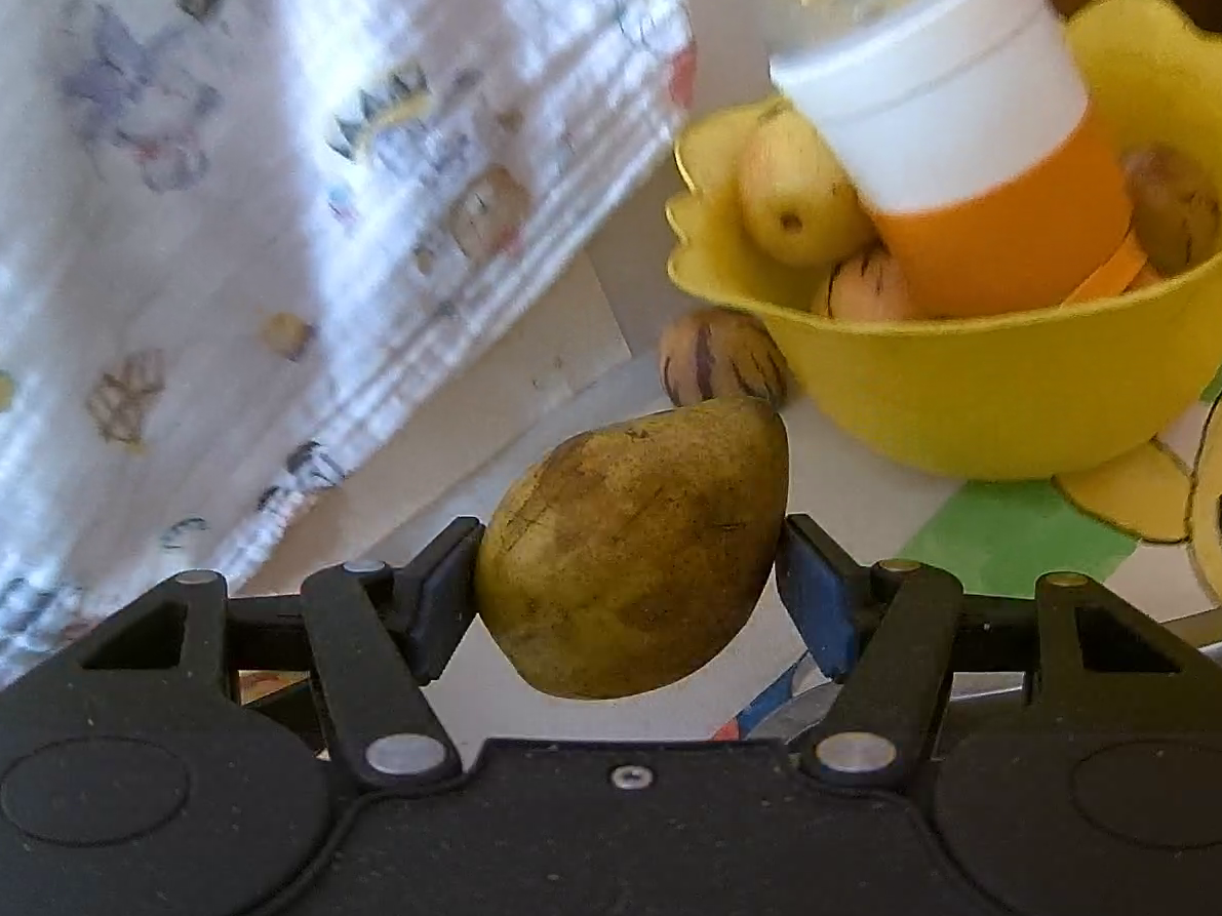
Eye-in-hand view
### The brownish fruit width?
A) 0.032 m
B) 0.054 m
B)

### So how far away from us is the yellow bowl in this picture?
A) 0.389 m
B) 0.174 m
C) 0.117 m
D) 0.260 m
B)

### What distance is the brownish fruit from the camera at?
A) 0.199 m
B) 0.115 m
B)

